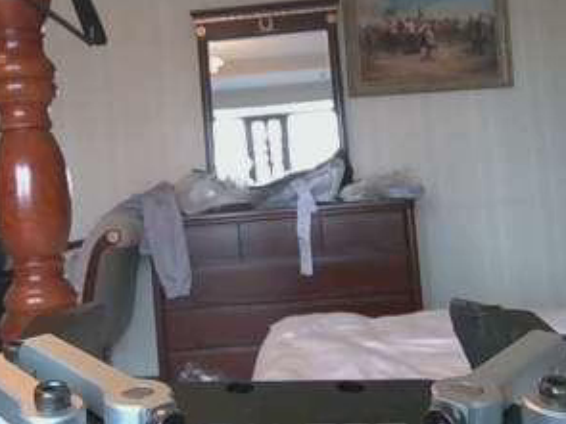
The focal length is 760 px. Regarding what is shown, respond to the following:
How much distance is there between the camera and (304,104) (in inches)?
148.15

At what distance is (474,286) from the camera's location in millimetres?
3788

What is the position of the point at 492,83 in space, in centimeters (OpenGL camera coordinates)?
(103.6, 64.2, -377.0)

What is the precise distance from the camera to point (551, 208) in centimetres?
378.0

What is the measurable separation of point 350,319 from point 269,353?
32.7 cm

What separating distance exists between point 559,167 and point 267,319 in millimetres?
1638

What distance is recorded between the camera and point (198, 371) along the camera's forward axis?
331.7 centimetres

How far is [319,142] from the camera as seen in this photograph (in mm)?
3765

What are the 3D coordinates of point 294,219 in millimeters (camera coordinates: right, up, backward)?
(48, -30, -3325)

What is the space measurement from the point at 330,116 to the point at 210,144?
24.40 inches

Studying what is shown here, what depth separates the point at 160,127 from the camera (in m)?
3.817

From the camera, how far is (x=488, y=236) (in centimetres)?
379.2

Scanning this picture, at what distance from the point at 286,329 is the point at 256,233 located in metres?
1.593

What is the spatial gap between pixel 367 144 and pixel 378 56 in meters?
0.448

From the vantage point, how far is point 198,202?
3.372 metres

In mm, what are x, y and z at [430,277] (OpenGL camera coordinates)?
(722, -314, -3803)

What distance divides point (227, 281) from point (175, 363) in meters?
0.426

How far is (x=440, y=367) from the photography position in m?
1.344
